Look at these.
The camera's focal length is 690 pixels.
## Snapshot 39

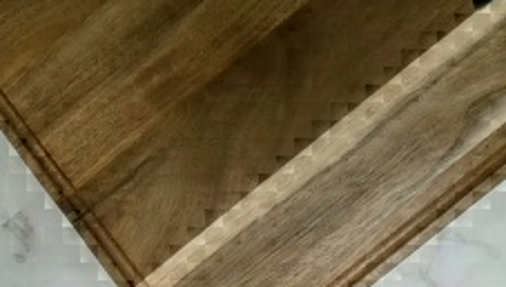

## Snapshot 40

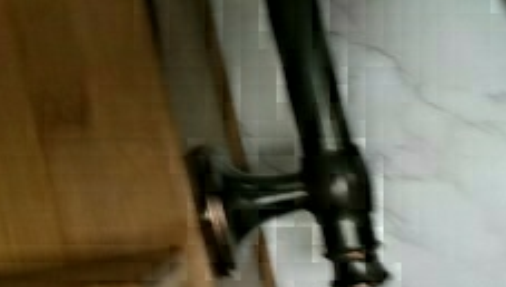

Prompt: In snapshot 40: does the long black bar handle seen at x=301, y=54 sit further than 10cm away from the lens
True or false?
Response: true

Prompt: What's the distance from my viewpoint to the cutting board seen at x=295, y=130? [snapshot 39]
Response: Estimated at 43.4cm.

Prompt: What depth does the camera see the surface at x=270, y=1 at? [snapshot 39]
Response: Approximately 43.6cm.

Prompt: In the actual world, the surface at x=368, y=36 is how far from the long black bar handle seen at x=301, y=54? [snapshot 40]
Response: Just about 8.9cm.

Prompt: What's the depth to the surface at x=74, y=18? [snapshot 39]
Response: It's roughly 44.7cm from the lens.

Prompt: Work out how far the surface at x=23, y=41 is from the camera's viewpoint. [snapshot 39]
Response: Somewhere near 45.0cm.

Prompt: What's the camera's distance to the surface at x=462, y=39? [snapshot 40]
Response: Estimated at 33.9cm.

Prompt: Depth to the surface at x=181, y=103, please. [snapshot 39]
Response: It's roughly 44.0cm from the lens.

